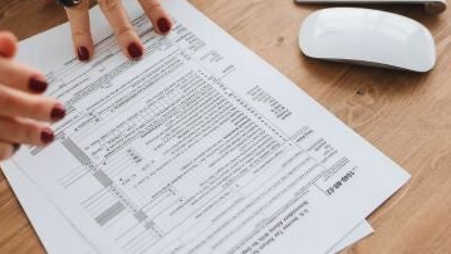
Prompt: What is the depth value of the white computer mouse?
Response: approximately 0.768 m

